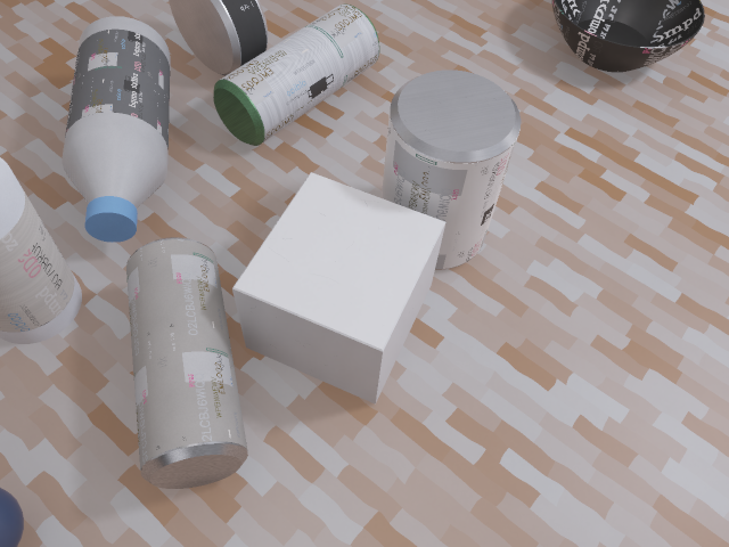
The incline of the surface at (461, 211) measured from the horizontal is 90°.
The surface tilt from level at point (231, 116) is 90°.
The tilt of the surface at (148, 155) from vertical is 26°.
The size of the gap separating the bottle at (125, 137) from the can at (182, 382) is 2.7 centimetres.
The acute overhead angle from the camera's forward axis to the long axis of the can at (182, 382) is 18°.
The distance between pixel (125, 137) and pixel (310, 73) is 14.3 centimetres.
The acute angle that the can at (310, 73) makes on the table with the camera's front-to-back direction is 38°.
